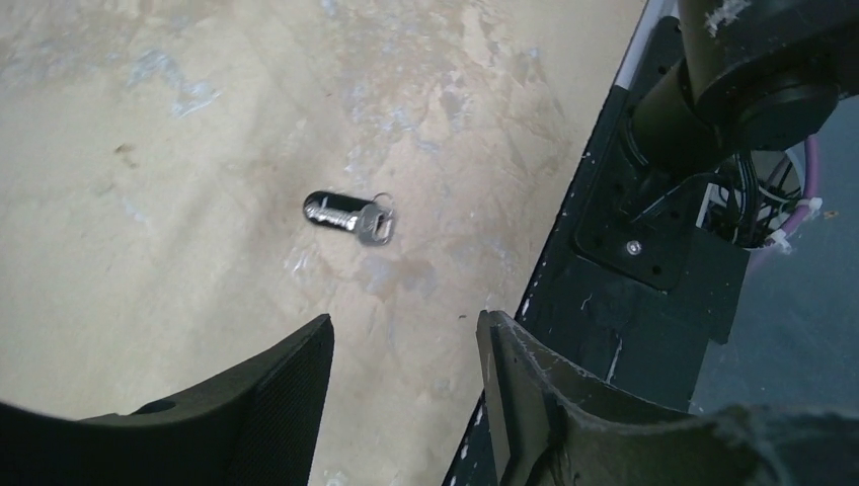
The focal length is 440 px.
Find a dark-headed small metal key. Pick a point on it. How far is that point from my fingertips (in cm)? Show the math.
Where the fingertips would meet: pixel (412, 318), depth: about 14.8 cm
Dark-headed small metal key: pixel (359, 217), depth: about 26.6 cm
Forward = object depth - fingertip depth = 26.6 - 14.8 = 11.8 cm
Right of the fingertips: about -3.9 cm
Down from the fingertips: about -4.2 cm
Straight-line distance = sqrt(forward^2 + right^2 + down^2) = sqrt(11.8^2 + (-3.9)^2 + (-4.2)^2) = 13.1 cm
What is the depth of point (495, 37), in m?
0.314
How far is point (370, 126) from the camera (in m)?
0.286
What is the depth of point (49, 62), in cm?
27.6
